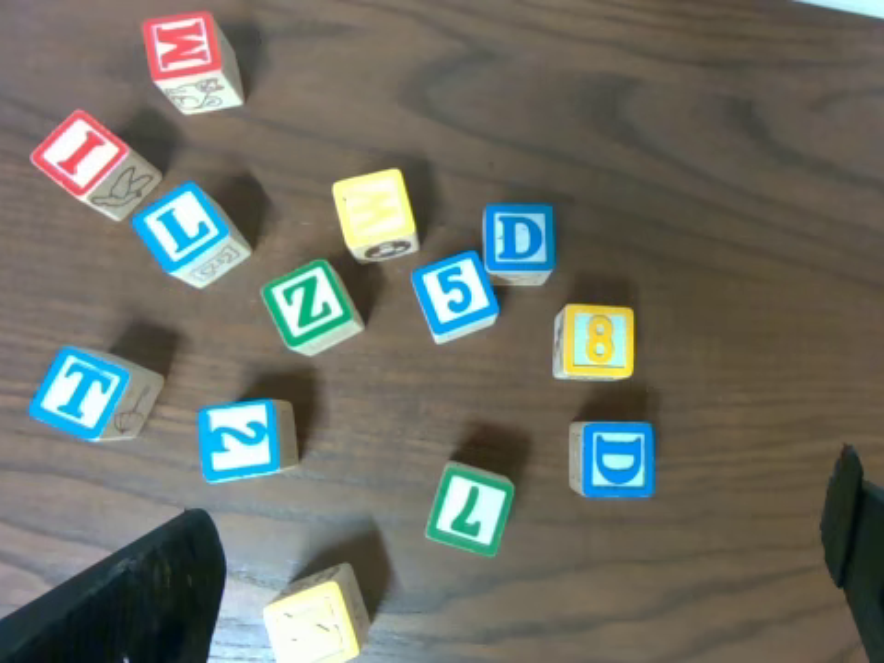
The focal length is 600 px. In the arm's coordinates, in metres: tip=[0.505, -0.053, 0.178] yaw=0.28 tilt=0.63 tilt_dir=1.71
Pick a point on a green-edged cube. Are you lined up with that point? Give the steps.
Green-edged cube: pixel (476, 494)
Spot straight below the gripper: (473, 486)
Gap right in the image ~ 0.001 m
Gap up in the image ~ -0.003 m
Image right, in the arm's axes = (cos(yaw), sin(yaw)) = (cos(0.28), sin(0.28)) = (0.961, 0.276)
Image up, in the arm's axes = (-sin(yaw), cos(yaw)) = (-0.276, 0.961)
Move = gap right * image right + gap up * image up = 0.001 * (0.961, 0.276) + (-0.003) * (-0.276, 0.961) = (0.002, -0.003) m
Goal = tip + move = (0.505, -0.053) + (0.002, -0.003) = (0.507, -0.056) m
Length of the move = sqrt(0.002**2 + (-0.003)**2) = 0.004 m
Lined up (within 0.02 m)? 0.004 < 0.02, so yes
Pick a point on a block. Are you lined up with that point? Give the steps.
Block: pixel (83, 157)
Spot straight below the gripper: (473, 486)
Gap right in the image ~ -0.166 m
Gap up in the image ~ 0.134 m
Image right, in the arm's axes = (cos(yaw), sin(yaw)) = (cos(0.28), sin(0.28)) = (0.961, 0.276)
Image up, in the arm's axes = (-sin(yaw), cos(yaw)) = (-0.276, 0.961)
Move = gap right * image right + gap up * image up = -0.166 * (0.961, 0.276) + 0.134 * (-0.276, 0.961) = (-0.197, 0.083) m
Goal = tip + move = (0.505, -0.053) + (-0.197, 0.083) = (0.308, 0.030) m
Length of the move = sqrt((-0.197)**2 + 0.083**2) = 0.214 m
Lined up (within 0.02 m)? 0.214 >= 0.02, so no
